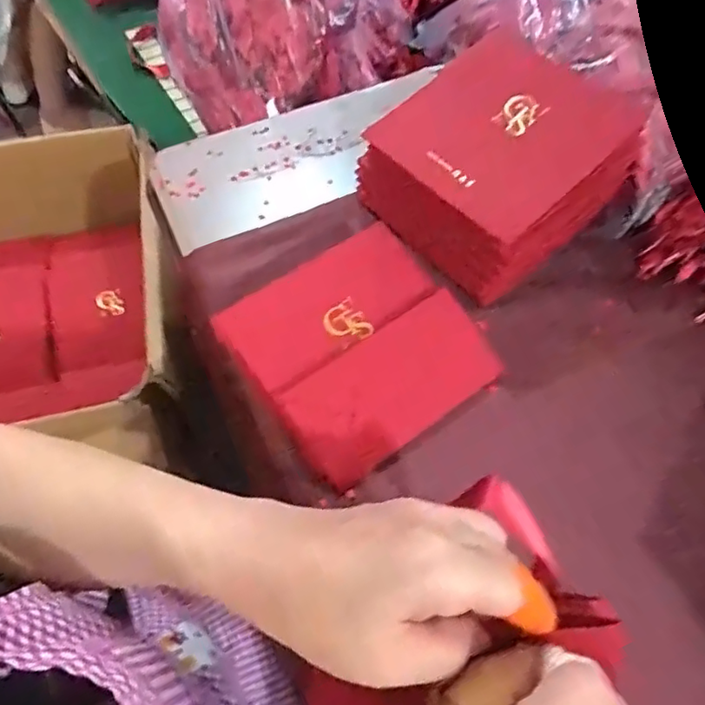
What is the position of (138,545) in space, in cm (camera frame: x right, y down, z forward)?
(-9.4, 8.5, 26.1)

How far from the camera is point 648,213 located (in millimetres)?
439

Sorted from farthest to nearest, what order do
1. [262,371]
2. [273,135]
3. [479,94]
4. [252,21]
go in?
[252,21]
[273,135]
[479,94]
[262,371]

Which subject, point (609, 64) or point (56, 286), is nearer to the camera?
point (609, 64)

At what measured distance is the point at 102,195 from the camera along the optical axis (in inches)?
30.63

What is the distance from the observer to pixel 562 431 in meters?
0.39

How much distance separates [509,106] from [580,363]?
18.9cm

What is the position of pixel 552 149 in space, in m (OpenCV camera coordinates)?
(0.137, -0.139, 0.405)

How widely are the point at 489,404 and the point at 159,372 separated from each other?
0.30 m

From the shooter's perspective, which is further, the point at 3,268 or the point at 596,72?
the point at 3,268

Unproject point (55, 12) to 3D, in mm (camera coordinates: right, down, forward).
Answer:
(-608, -696, 1208)

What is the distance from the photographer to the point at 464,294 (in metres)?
0.42

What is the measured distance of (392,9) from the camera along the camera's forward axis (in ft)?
3.03

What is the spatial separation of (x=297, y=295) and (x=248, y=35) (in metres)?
0.43

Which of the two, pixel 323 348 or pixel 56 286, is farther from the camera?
pixel 56 286

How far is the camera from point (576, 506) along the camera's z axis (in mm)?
367

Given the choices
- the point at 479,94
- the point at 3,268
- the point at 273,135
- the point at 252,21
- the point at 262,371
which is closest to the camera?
the point at 262,371

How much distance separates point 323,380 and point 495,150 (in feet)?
0.66

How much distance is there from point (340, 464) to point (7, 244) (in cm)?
68.2

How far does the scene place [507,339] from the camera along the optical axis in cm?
41.5

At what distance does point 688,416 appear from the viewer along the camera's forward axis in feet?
1.27

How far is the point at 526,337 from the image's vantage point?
41.7 centimetres

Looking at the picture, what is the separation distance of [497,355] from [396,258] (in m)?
0.10
